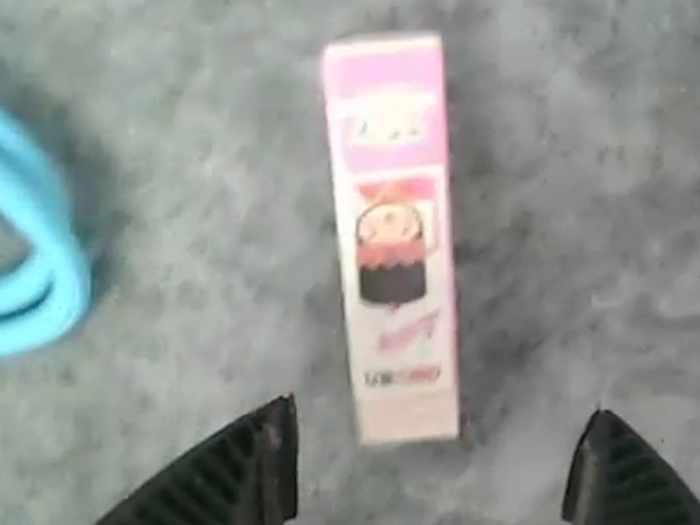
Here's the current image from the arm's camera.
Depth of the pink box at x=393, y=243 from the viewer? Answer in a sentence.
I'd estimate 11.5 centimetres.
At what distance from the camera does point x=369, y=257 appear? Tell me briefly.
11.6 centimetres, roughly.
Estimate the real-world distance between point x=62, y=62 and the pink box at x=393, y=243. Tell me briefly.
Close to 5.9 centimetres.
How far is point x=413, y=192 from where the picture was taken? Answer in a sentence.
It's 11.3 centimetres away.
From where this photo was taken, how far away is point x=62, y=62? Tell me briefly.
12.5 centimetres from the camera.
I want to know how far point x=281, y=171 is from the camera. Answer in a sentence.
It's roughly 13.0 centimetres from the lens.
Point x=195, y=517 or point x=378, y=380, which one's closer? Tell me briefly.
point x=195, y=517
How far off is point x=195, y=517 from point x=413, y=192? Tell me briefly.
Approximately 5.3 centimetres.
